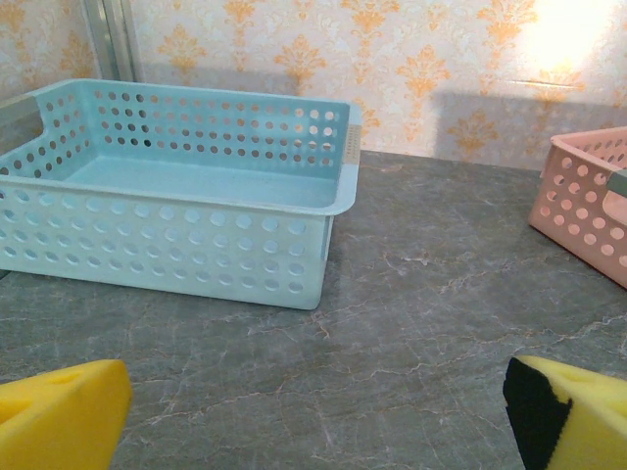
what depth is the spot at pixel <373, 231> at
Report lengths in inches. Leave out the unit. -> 13.3
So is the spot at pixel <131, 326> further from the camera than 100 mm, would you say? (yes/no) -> yes
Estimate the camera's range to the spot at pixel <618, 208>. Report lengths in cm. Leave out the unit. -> 28.1
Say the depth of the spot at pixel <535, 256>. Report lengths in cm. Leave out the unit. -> 32.2
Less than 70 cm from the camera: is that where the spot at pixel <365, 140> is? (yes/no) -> yes
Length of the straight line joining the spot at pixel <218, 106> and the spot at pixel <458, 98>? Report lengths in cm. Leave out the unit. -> 27.0
